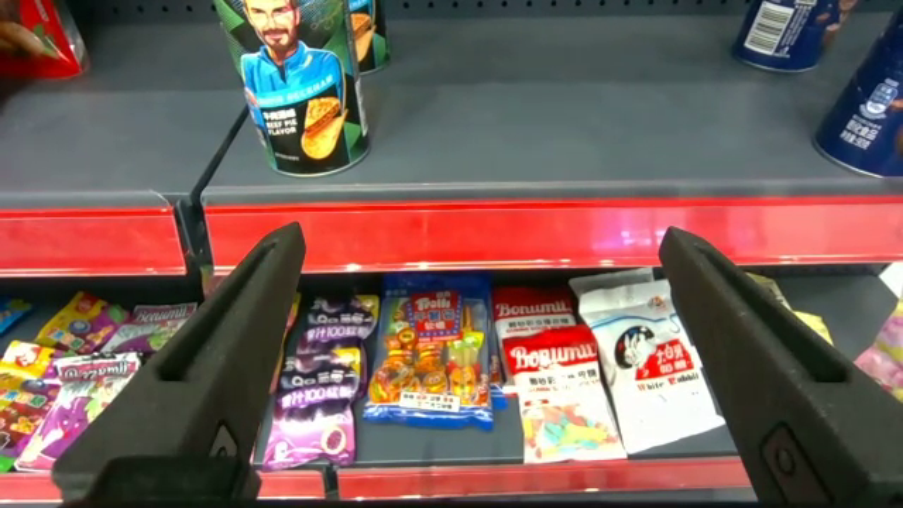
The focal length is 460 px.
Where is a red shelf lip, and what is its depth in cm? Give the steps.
Position in the image: (813, 230)
Edges: (554, 200), (555, 267)
Size in the image = sqrt((555 - 554)**2 + (267 - 200)**2) = 67 px
Actual size ~ 3.9 cm
Depth = focal length * actual size / size in the image = 460 * 3.9 / 67 = 26.8 cm
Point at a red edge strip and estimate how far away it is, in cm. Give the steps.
Position in the image: (61, 242)
Edges: (92, 209), (93, 274)
Size in the image = sqrt((93 - 92)**2 + (274 - 209)**2) = 65 px
Actual size ~ 4.0 cm
Depth = focal length * actual size / size in the image = 460 * 4.0 / 65 = 28.3 cm
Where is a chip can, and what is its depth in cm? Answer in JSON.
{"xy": [287, 34], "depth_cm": 21.9}
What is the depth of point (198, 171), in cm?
28.3
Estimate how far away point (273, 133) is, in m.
0.258
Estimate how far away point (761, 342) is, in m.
0.085
